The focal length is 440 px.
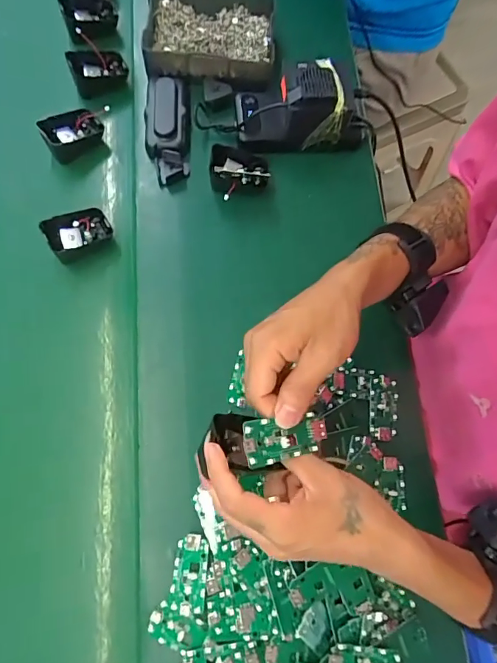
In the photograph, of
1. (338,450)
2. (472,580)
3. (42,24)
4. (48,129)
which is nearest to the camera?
(472,580)

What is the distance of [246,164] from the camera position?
0.520 meters

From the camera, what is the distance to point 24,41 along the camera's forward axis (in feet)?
3.546

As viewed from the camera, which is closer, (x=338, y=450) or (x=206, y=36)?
(x=338, y=450)

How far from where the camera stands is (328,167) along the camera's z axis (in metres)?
0.555

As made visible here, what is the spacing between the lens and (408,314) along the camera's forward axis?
390 millimetres

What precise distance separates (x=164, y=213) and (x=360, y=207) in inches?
9.34

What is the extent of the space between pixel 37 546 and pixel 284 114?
25.34 inches

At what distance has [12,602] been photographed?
1.852ft

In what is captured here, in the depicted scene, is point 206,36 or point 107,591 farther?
point 206,36

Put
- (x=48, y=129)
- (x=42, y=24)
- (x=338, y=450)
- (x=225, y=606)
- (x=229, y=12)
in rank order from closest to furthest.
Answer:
(x=225, y=606) < (x=338, y=450) < (x=48, y=129) < (x=229, y=12) < (x=42, y=24)

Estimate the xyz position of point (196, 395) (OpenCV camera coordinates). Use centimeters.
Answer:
(-5.4, 6.6, 45.8)

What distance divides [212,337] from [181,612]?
260 millimetres

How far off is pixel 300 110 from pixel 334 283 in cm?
25.6

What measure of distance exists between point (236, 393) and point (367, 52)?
0.614 metres

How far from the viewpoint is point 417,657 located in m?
0.399

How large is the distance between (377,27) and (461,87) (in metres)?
0.310

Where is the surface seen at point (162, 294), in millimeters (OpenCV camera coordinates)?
(-95, -41, 490)

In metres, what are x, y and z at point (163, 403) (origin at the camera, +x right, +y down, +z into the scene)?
(-0.087, 0.073, 0.449)

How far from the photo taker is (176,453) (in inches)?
17.17

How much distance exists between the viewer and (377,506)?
303 mm

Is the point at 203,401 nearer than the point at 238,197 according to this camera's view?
Yes

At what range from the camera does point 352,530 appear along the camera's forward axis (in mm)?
294
